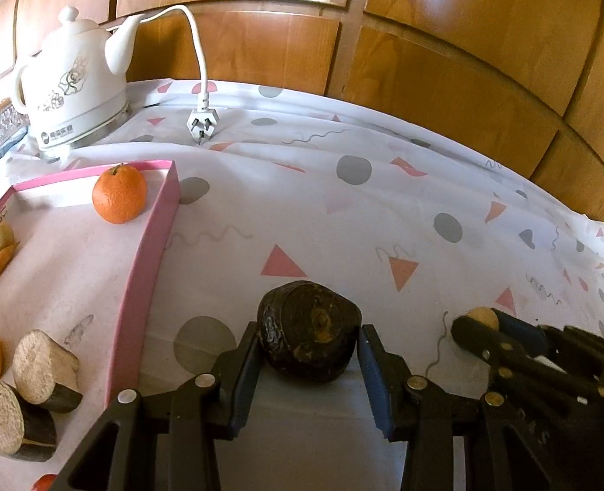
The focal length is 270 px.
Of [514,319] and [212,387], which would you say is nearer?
[212,387]

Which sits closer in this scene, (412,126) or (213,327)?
(213,327)

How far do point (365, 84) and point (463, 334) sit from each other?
328mm

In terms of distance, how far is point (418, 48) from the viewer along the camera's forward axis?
0.852 ft

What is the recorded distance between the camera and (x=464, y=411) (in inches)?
2.33

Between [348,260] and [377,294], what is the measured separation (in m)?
0.029

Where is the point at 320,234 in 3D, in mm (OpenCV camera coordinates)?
(12, -7, 179)

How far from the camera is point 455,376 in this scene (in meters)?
0.124

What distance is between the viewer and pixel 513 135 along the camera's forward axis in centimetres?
30.4

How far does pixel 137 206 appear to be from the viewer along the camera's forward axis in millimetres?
147

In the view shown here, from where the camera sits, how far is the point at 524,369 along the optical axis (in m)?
0.076

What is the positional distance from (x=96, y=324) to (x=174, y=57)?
0.386 meters

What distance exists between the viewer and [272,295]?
11.1 cm

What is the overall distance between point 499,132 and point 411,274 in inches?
13.22

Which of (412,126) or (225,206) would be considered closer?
(225,206)

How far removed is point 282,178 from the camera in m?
0.202

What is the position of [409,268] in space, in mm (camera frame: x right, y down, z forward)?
(75, 16, 177)

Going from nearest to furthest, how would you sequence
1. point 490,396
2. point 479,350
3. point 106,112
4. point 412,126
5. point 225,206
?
point 490,396
point 479,350
point 225,206
point 106,112
point 412,126

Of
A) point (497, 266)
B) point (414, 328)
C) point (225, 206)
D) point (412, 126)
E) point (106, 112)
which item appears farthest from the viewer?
point (412, 126)

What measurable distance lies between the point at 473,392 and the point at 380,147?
0.878ft

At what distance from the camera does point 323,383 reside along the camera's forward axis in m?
0.111

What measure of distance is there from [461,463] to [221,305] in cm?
15.7

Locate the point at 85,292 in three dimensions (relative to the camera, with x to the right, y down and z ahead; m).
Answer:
(-0.123, 0.024, 0.113)
